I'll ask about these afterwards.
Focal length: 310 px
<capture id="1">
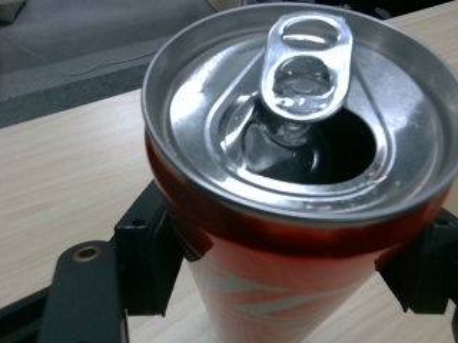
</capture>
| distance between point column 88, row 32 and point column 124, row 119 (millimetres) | 1657 |
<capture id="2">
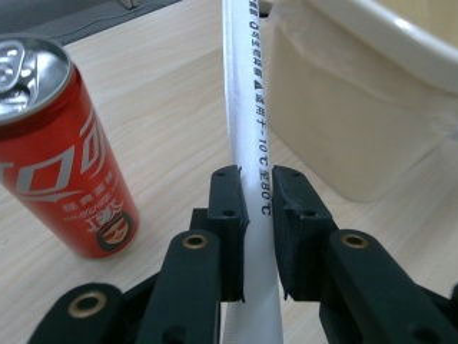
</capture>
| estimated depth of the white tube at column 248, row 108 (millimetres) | 124 |
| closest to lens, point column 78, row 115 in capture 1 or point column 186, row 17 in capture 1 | point column 78, row 115 in capture 1 |
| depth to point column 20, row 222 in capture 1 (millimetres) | 249 |
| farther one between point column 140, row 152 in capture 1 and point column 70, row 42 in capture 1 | point column 70, row 42 in capture 1 |
